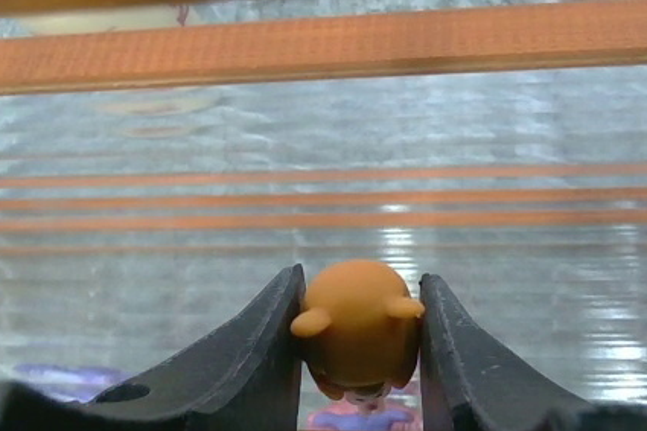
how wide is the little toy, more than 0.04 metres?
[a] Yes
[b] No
b
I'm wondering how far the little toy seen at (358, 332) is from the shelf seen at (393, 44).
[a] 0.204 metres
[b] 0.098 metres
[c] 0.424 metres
b
